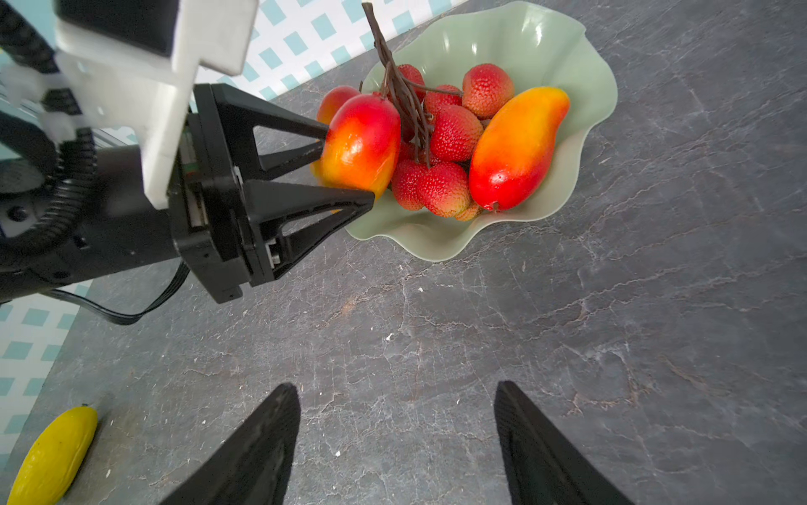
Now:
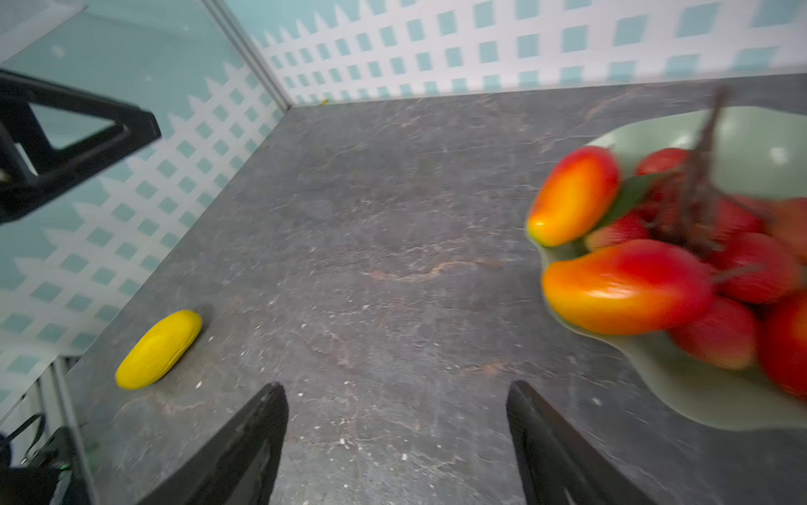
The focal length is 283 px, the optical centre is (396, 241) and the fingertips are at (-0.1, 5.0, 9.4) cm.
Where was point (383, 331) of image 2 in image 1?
[263, 324]
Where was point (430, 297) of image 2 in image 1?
[294, 275]
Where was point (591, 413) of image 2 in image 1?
[419, 300]
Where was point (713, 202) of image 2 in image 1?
[413, 94]
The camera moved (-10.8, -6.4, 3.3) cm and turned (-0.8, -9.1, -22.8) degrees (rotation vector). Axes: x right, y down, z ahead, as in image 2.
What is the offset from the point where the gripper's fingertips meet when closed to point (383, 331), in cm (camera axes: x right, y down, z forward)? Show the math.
Match in image 1: (263, 324)
Lens distortion: small
With the camera's turn undone = (263, 324) rotated by (0.8, 9.1, 22.8) degrees = (295, 269)
Disparity in x = 295 - 383 = -88 px
Pixels from centre = 295 - 396 = -101 px
Depth = (focal length * move right - pixels from centre * move ahead) / disparity = (283 * (-10.8) - (-101) * 3.3) / (-88) = (-3056.4 - (-333.3)) / (-88) = -2723.1 / (-88) = 30.9 cm
Right of the camera ~ -1.4 cm
Down from the camera ~ 9.2 cm
From the fingertips = (right, down, depth) - fingertips = (-1.4, 9.2, 30.9) - (-0.1, 5.0, 9.4) = (-1.3, 4.2, 21.5) cm
If I closed now, would that point be between the fingertips? no
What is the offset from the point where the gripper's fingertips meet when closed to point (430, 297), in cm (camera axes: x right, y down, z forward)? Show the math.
Match in image 1: (294, 275)
Lens distortion: small
With the camera's turn undone = (294, 275) rotated by (0.8, 9.1, 22.8) degrees = (337, 238)
Disparity in x = 337 - 430 = -93 px
Pixels from centre = 337 - 396 = -59 px
Depth = (focal length * move right - pixels from centre * move ahead) / disparity = (283 * (-10.8) - (-59) * 3.3) / (-93) = (-3056.4 - (-194.7)) / (-93) = -2861.7 / (-93) = 30.8 cm
Right of the camera ~ 3.7 cm
Down from the camera ~ 5.7 cm
From the fingertips = (right, down, depth) - fingertips = (3.7, 5.7, 30.8) - (-0.1, 5.0, 9.4) = (3.8, 0.7, 21.4) cm
If I closed now, would that point be between the fingertips? no
